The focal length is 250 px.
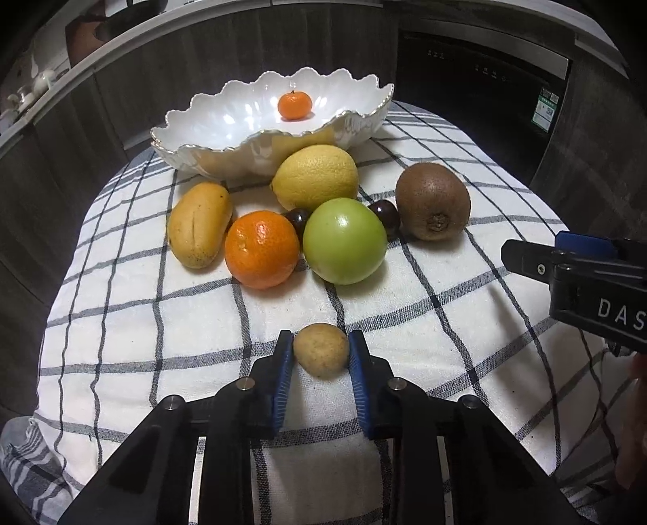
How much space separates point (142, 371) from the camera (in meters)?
0.119

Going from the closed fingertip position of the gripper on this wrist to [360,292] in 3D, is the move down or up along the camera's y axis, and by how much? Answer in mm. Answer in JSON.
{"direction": "up", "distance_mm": 24}

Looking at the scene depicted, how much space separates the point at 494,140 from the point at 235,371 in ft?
2.080

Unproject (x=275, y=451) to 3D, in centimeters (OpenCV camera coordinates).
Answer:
(-2.2, 8.5, 9.6)

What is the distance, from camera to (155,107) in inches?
20.64

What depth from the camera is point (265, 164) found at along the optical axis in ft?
0.575

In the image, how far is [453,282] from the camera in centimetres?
14.8

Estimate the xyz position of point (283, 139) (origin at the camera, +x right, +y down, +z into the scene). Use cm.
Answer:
(-2.6, -9.4, 15.3)

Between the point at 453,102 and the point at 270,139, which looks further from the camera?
the point at 453,102

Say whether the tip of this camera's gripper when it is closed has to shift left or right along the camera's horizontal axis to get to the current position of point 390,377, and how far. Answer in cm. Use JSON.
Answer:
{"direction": "right", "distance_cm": 2.4}

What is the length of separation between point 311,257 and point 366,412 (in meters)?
0.086

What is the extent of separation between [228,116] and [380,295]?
0.336 meters

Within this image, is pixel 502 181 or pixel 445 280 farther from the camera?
pixel 502 181

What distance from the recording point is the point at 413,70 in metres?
0.534

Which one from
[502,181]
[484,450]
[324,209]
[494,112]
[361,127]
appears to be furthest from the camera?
[494,112]

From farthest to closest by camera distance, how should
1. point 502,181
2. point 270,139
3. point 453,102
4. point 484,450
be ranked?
point 453,102
point 502,181
point 270,139
point 484,450

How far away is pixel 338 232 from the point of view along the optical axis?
0.404ft

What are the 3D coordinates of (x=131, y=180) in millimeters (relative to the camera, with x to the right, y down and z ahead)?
(-278, -138, 266)

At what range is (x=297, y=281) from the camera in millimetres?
155

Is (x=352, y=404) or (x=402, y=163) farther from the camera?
(x=402, y=163)

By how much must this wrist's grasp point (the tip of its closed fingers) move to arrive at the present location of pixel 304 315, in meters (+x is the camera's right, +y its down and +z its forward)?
(-0.009, -0.011, 0.010)

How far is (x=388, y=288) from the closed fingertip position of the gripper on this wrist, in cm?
5.3

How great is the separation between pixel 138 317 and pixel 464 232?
257 millimetres

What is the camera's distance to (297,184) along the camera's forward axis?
6.12 inches

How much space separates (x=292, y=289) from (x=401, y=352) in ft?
0.242

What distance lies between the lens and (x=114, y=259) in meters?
0.177

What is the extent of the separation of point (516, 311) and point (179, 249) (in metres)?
0.236
